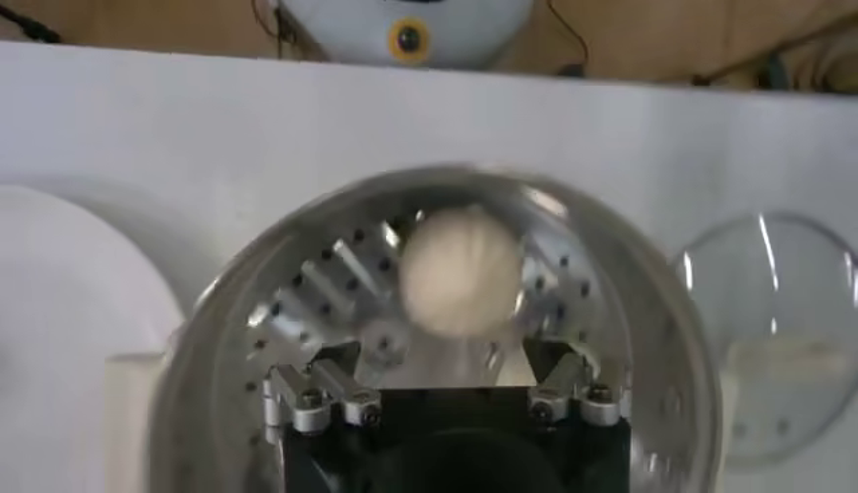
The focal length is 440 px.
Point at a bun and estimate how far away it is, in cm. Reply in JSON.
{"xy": [459, 272], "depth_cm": 23.6}
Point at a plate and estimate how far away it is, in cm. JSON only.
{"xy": [67, 323], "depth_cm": 38.9}
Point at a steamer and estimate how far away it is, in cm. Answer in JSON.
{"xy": [630, 323], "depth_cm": 28.5}
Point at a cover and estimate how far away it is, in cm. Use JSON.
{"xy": [778, 335], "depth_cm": 48.4}
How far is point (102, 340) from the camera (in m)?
0.394
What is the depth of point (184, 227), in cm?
39.7
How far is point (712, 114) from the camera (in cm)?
45.2
